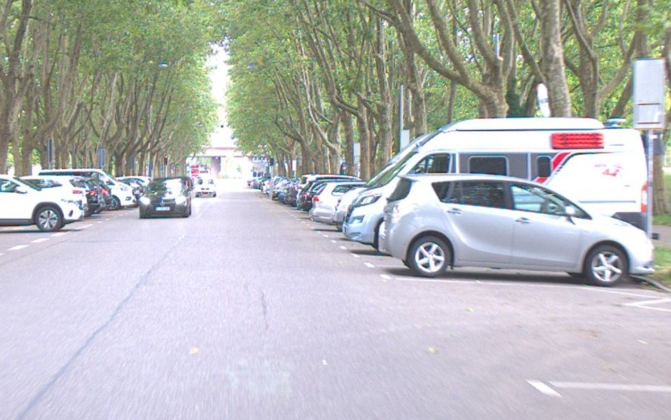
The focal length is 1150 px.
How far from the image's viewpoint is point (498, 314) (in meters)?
13.6

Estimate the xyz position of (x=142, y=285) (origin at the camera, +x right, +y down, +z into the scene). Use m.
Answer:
(-2.72, 1.01, 16.08)

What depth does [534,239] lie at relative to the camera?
1837 centimetres

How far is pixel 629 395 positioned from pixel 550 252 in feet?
31.9

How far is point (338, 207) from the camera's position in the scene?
1133 inches

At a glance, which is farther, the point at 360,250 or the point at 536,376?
the point at 360,250

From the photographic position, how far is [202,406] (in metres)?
7.82

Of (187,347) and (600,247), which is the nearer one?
(187,347)

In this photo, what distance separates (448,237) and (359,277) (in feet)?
5.72

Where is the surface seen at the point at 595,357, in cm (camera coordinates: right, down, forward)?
(235, 127, 1062)

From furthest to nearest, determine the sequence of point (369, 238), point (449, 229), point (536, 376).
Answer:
point (369, 238), point (449, 229), point (536, 376)

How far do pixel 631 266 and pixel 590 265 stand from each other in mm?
681

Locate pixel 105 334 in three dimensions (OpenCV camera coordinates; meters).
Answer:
(-2.26, 1.17, 11.24)

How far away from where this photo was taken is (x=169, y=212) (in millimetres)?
42872

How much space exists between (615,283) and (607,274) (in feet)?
0.55

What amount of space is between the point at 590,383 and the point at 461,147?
14.2 metres

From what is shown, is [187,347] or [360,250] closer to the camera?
[187,347]

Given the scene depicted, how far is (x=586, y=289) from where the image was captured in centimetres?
1759

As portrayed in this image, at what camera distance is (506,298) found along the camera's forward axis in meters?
15.5

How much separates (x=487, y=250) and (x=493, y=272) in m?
1.55

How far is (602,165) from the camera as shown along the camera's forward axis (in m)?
23.3

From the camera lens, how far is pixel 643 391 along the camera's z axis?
8.90 m

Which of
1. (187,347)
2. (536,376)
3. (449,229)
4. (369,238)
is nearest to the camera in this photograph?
(536,376)
